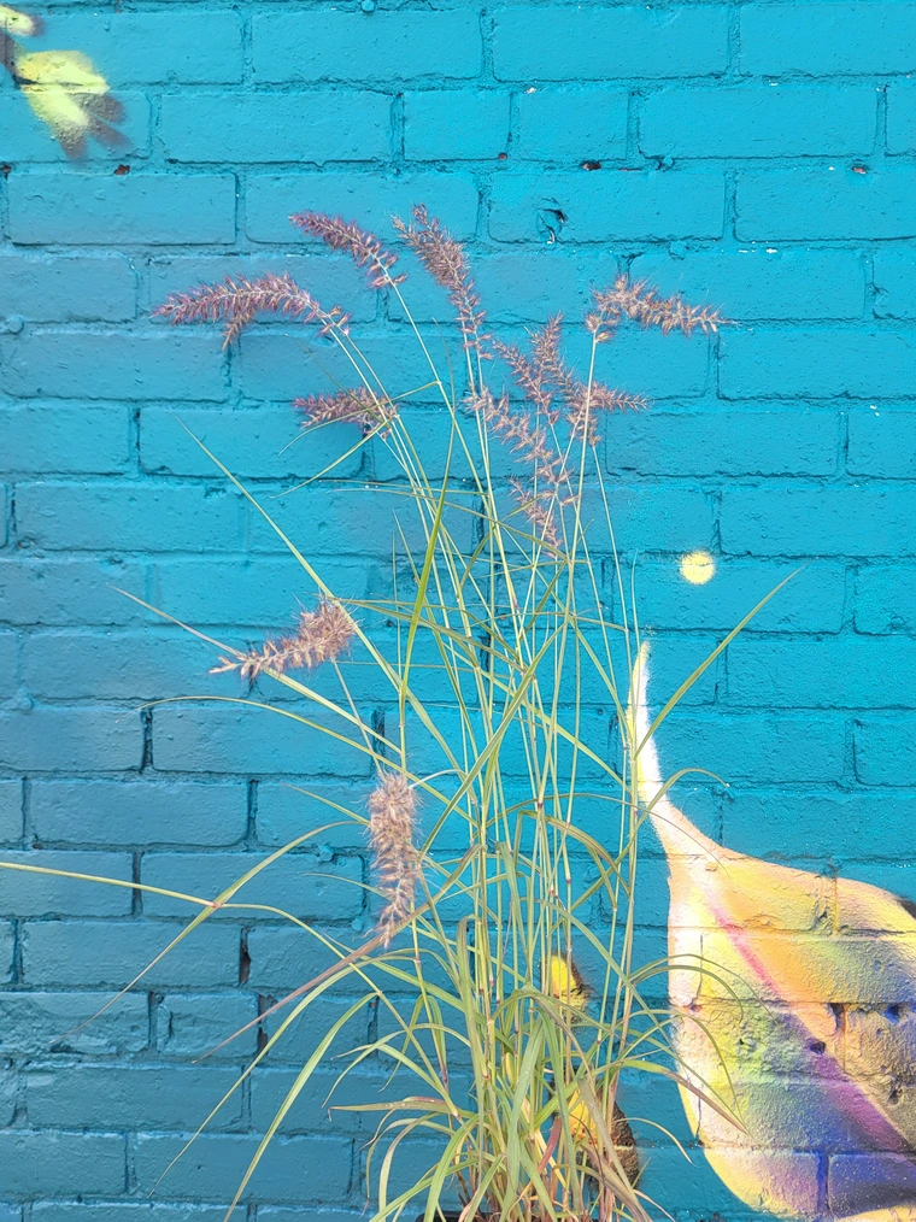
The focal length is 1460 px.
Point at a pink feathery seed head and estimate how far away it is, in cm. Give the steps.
Pixel: (248, 304)
Edges: (158, 307), (341, 310)
Size in the image = sqrt((341 - 158)^2 + (310 - 307)^2) = 183 px
Real size: about 16.0 cm
Depth = focal length * real size / size in the image = 1460 * 16.0 / 183 = 127.7 cm
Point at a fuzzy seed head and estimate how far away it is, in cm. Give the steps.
Pixel: (393, 849)
Edges: (387, 945), (392, 773)
Size in the image = sqrt((392 - 387)^2 + (945 - 773)^2) = 172 px
Real size: about 12.7 cm
Depth = focal length * real size / size in the image = 1460 * 12.7 / 172 = 107.8 cm
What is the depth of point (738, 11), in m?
1.45
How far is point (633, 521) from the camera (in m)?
1.49
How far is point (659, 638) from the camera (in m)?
1.49
